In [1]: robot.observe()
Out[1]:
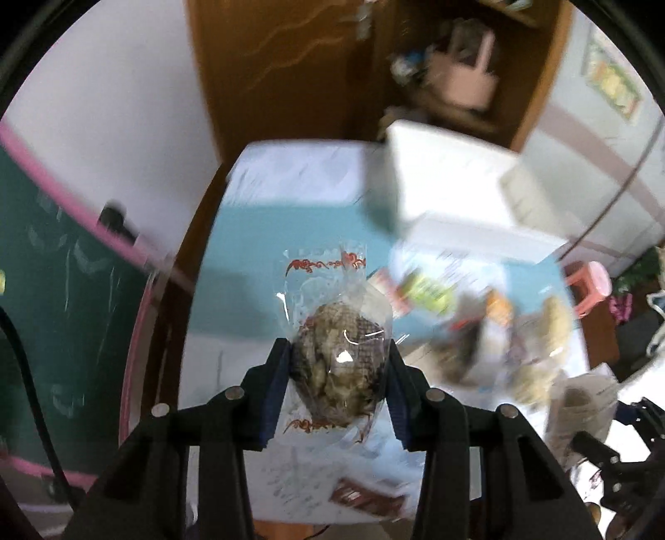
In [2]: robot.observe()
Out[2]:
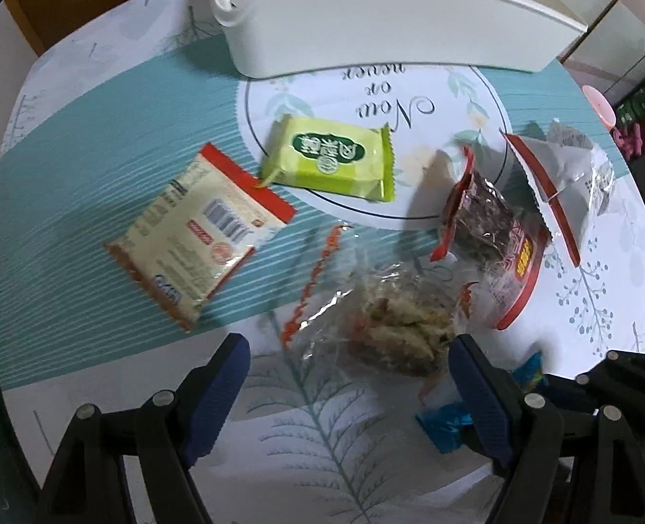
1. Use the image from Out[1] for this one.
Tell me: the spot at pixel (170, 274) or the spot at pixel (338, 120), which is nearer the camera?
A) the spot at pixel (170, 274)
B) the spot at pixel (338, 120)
A
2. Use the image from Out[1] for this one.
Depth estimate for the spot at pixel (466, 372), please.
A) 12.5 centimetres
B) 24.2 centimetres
B
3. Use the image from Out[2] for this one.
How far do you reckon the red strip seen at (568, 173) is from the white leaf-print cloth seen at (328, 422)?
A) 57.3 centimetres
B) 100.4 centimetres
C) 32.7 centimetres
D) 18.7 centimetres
D
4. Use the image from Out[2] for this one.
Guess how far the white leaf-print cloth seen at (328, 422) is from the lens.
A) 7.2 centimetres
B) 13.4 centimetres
B
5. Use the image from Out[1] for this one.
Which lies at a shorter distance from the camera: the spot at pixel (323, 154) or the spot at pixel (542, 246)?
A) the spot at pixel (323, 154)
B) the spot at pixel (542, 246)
B
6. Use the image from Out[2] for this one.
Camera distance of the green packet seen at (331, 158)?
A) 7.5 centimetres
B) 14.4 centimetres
B
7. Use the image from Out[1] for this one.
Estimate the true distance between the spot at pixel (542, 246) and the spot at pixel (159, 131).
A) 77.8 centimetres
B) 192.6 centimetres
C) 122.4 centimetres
C
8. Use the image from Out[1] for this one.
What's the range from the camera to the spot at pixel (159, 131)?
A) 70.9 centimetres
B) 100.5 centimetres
A
